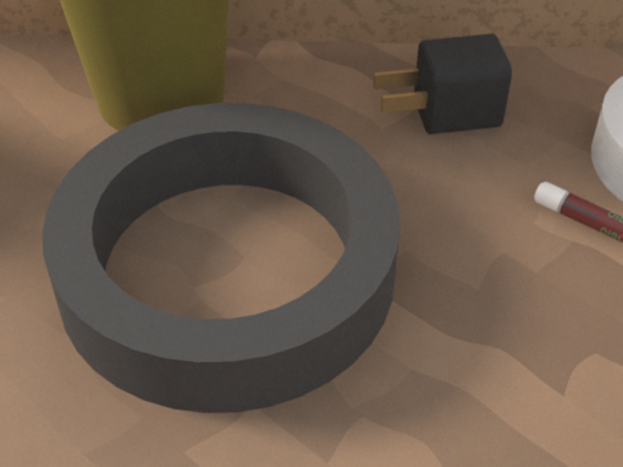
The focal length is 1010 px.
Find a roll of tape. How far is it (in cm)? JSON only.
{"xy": [228, 347], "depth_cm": 26.5}
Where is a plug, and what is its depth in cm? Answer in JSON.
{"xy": [453, 84], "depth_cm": 33.9}
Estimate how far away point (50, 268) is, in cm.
28.4
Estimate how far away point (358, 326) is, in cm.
28.0
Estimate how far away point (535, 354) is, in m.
0.293
